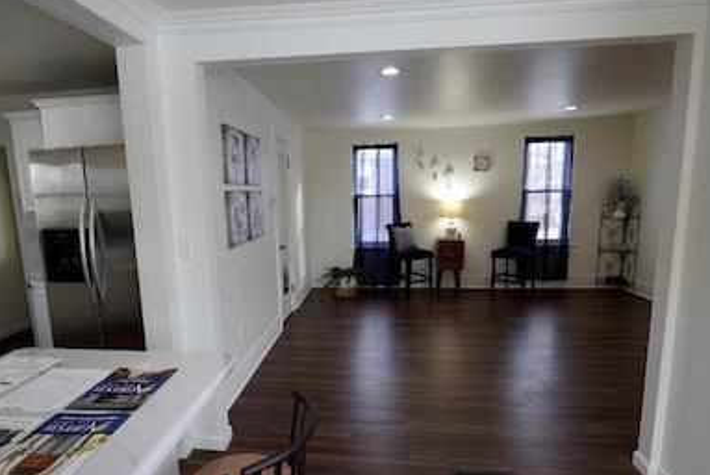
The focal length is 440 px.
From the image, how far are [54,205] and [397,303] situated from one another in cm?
423

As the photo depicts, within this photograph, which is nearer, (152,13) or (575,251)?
(152,13)

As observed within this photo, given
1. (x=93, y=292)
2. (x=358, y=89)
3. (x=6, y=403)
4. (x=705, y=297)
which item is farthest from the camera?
(x=358, y=89)

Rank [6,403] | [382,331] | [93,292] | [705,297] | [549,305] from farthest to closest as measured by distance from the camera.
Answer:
[549,305] > [382,331] > [93,292] > [705,297] > [6,403]

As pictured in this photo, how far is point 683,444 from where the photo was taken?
2.16 m

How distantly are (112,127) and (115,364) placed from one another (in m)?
2.11

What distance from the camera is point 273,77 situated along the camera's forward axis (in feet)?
11.6

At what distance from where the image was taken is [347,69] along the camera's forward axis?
3326 millimetres

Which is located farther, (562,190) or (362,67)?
(562,190)

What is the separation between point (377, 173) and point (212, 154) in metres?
4.23

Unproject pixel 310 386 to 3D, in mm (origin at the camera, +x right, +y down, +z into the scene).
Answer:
(-371, 1195, 3364)

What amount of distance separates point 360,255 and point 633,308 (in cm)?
357

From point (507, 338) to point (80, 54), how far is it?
4.31 m

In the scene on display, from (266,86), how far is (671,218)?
10.0ft

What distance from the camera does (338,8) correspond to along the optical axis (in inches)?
86.0

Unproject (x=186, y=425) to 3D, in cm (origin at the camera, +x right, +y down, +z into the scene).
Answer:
(-46, 51, 111)

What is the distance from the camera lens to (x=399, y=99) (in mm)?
4524

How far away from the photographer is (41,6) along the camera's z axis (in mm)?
1623

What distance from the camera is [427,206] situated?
6861 millimetres

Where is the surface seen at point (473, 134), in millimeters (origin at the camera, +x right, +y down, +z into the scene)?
(1678, -1459, 6689)

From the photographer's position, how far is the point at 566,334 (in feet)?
15.2

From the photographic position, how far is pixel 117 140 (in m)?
2.99

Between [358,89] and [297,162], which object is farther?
[297,162]
